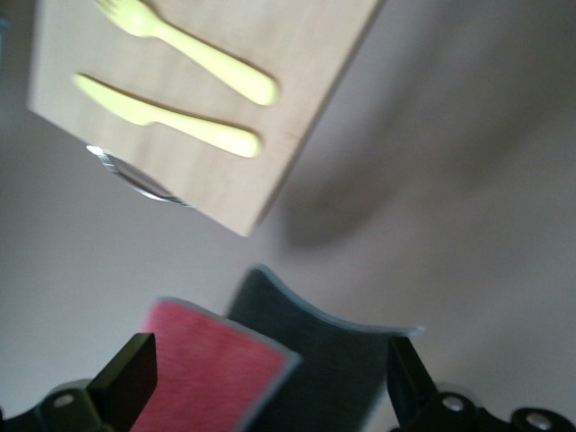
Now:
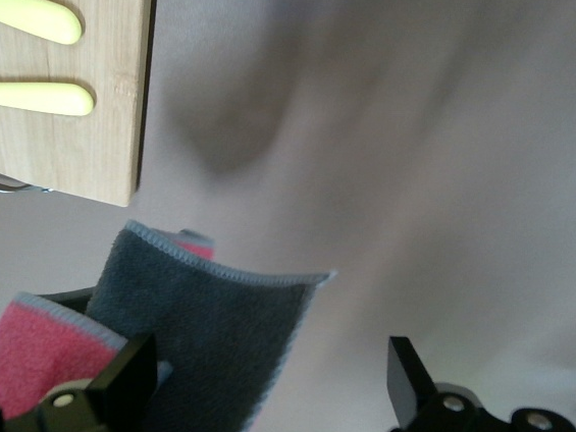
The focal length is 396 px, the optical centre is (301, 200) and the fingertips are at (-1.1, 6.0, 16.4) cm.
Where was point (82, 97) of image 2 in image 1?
[252, 143]
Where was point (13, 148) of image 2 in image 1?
[180, 167]
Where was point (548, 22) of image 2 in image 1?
out of view
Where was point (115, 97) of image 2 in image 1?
[276, 150]
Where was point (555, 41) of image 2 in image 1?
out of view
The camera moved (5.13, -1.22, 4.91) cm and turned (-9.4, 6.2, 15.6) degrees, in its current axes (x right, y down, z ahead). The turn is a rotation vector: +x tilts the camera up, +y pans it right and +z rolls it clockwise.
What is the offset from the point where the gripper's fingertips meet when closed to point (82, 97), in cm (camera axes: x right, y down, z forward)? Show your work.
Match in image 1: (252, 143)
Lens distortion: small
Without the rotation = (252, 143) rotated by (9.4, -6.2, -15.6) degrees = (182, 96)
Disparity in x = 182 - 82 = 100 px
Pixels from centre = 182 - 301 = -119 px
Depth = (focal length * move right - pixels from centre * move ahead) / disparity = (396 * 5.13 - (-119) * 4.91) / 100 = (2031.48 - (-584.29)) / 100 = 2615.77 / 100 = 26.2 cm
Right of the camera: about -14.7 cm
Down from the camera: about -6.9 cm
Offset = (right, down, depth) - fingertips = (-14.7, -6.9, 26.2) - (-1.1, 6.0, 16.4) = (-13.6, -12.9, 9.8) cm
Is that point where the fingertips would close? no
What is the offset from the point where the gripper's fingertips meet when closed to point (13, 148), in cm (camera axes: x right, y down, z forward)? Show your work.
Match in image 1: (180, 167)
Lens distortion: small
Without the rotation = (180, 167) rotated by (9.4, -6.2, -15.6) degrees = (115, 141)
Disparity in x = 115 - 13 = 102 px
Pixels from centre = 115 - 301 = -186 px
Depth = (focal length * move right - pixels from centre * move ahead) / disparity = (396 * 5.13 - (-186) * 4.91) / 102 = (2031.48 - (-913.26)) / 102 = 2944.74 / 102 = 28.9 cm
Right of the camera: about -21.3 cm
Down from the camera: about -3.8 cm
Offset = (right, down, depth) - fingertips = (-21.3, -3.8, 28.9) - (-1.1, 6.0, 16.4) = (-20.2, -9.8, 12.5) cm
Is that point where the fingertips would close? no
